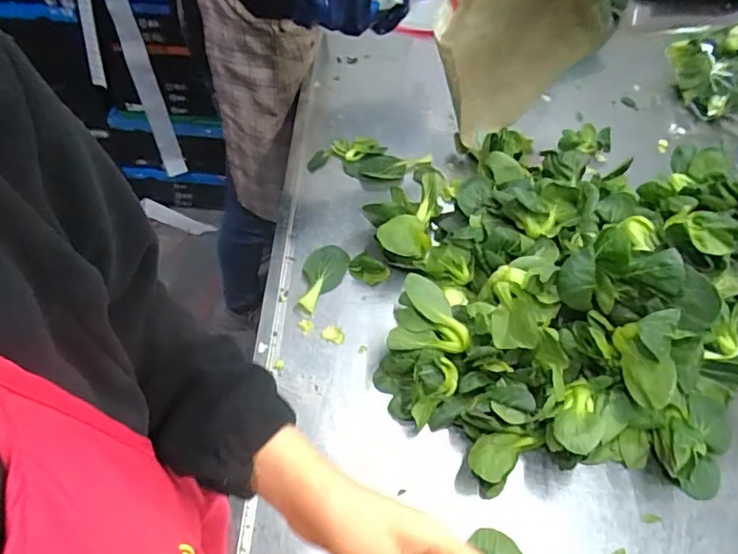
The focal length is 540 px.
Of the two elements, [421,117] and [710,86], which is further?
[421,117]

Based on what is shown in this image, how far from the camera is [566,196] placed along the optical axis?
70.5 centimetres

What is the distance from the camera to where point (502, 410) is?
592mm

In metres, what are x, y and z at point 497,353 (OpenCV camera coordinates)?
(0.148, 0.089, 0.648)

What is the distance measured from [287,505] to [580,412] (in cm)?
35.7

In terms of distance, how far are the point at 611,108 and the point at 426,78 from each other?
1.185ft

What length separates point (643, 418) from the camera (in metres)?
0.605

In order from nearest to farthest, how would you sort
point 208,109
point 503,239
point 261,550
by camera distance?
point 261,550 → point 503,239 → point 208,109

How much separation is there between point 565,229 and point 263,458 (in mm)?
535

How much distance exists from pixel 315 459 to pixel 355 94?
0.983 metres

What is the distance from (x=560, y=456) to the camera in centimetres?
58.6

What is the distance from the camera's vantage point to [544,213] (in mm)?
700

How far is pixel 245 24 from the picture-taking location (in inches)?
33.19

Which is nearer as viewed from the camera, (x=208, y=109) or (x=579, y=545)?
(x=579, y=545)

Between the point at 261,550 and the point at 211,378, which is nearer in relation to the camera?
the point at 211,378

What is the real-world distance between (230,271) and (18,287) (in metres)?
1.173

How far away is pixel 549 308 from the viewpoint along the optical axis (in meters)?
0.646

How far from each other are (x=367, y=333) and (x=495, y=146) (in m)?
0.354

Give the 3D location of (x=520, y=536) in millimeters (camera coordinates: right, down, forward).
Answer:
(161, 277, 597)

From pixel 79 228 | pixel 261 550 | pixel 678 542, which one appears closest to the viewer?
pixel 79 228

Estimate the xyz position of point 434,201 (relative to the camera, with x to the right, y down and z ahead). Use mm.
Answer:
(90, -106, 771)

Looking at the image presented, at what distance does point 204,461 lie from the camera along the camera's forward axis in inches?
13.51

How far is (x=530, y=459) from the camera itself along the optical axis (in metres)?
0.624
